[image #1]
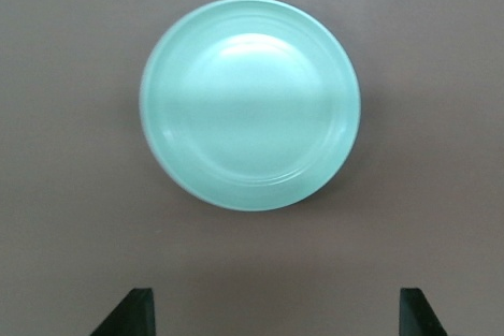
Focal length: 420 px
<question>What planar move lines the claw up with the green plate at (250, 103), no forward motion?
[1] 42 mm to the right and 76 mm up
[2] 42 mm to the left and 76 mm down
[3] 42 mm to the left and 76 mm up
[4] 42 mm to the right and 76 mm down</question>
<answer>[3]</answer>
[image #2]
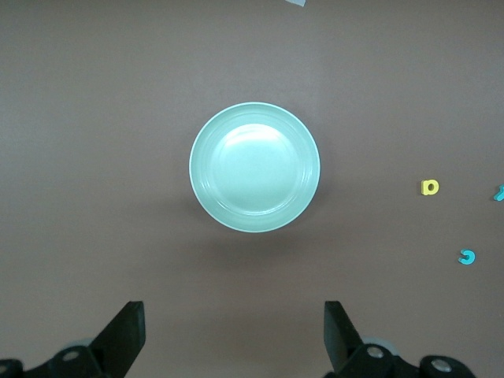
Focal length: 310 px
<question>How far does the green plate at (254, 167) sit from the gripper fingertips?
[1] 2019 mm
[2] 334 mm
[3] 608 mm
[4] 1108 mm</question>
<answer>[2]</answer>
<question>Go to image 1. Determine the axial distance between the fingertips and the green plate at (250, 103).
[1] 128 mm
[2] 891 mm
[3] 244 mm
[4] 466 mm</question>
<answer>[3]</answer>
